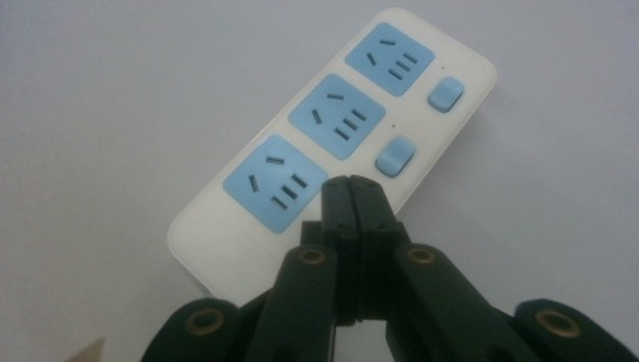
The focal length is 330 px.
Query: depth check: the spot at (484, 207) vs the switch near (395, 156), which is farther
A: the switch near (395, 156) B: the spot at (484, 207)
Result: B
Query: depth check: the spot at (249, 35) vs the spot at (50, 254), which is farther
A: the spot at (249, 35) B: the spot at (50, 254)
Result: A
Query: depth check: the spot at (532, 68) vs the strip near (332, 142), which is farther
A: the strip near (332, 142) B: the spot at (532, 68)
Result: B
Query: How far is the spot at (296, 136) from where the picture was taken?
A: 26cm B: 45cm C: 15cm D: 9cm
Result: C
Query: Is the spot at (369, 145) nearer than 6.7cm to the camera or not?
A: No B: Yes
Result: A
Query: What's the distance from my viewpoint to the spot at (425, 242)?
A: 28cm B: 16cm
Result: B
Query: What's the straight distance from the switch near (395, 156) over to the strip near (332, 142)?
A: 5cm B: 7cm C: 3cm D: 12cm
Result: C
